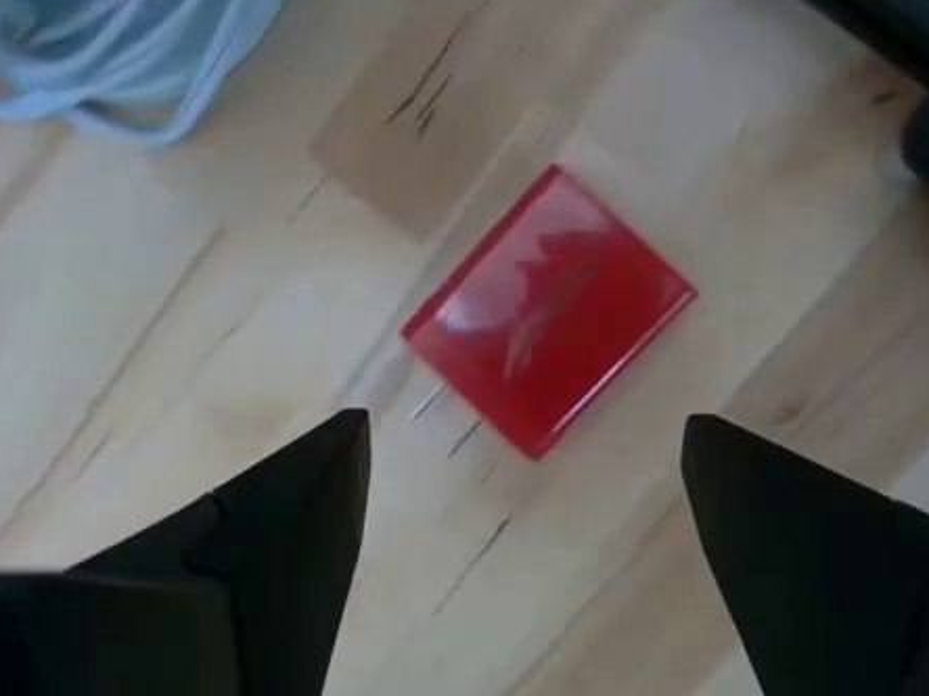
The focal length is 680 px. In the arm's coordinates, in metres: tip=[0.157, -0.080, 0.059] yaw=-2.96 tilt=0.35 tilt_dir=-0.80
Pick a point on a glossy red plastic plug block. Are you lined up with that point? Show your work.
Glossy red plastic plug block: at (559, 297)
Going straight down, the gripper lands at: (556, 384)
Gap right in the picture: about 0.001 m
Gap up in the picture: about 0.021 m
Picture right, in the arm's axes = (cos(yaw), sin(yaw)) = (cos(-2.96), sin(-2.96)) = (-0.984, -0.181)
Picture up, in the arm's axes = (-sin(yaw), cos(yaw)) = (0.181, -0.984)
Move = gap right * picture right + gap up * picture up = 0.001 * (-0.984, -0.181) + 0.021 * (0.181, -0.984) = (0.003, -0.021) m
Target = tip + move = (0.157, -0.080) + (0.003, -0.021) = (0.160, -0.101) m
Length of the move = sqrt(0.003^2 + (-0.021)^2) = 0.021 m
Lined up (within 0.02 m)? 0.021 >= 0.02, so no
